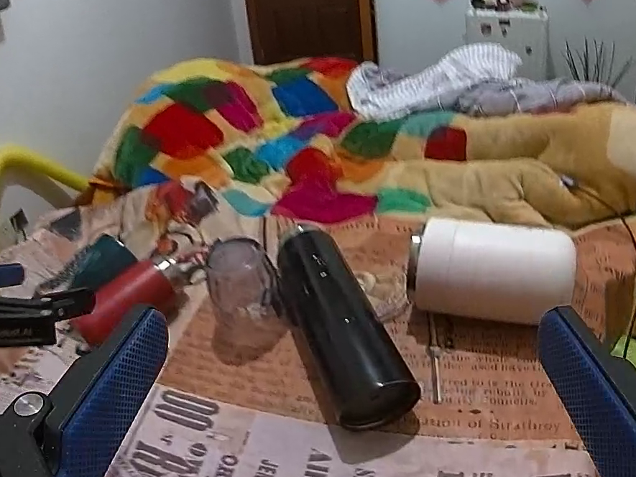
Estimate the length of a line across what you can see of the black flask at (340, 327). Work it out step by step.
Physical size ≈ 5.7 cm
Opposite edges: (309, 346), (372, 309)
Size in the image = √((372 − 309)² + (346 − 309)²) = 73 px
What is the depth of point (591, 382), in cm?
8.3
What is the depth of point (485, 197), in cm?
67.7
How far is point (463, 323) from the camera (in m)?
0.378
